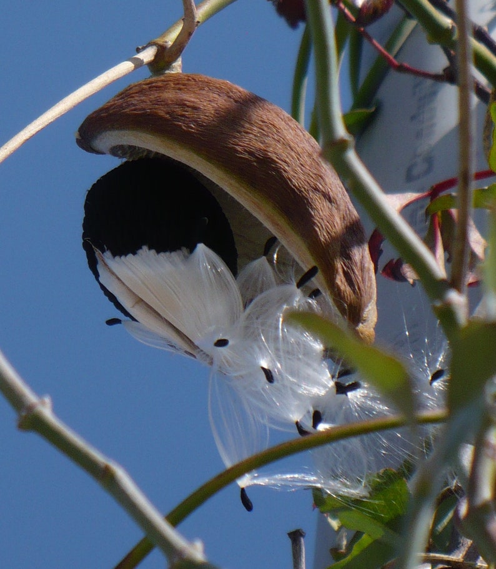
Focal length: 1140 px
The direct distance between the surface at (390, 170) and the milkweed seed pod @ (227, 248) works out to 4.5 inches.
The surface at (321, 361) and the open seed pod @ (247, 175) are 2.3 inches apart.
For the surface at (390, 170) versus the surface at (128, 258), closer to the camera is the surface at (128, 258).
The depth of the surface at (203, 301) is 12.9 inches.
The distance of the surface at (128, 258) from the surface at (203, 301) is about 1.1 inches.
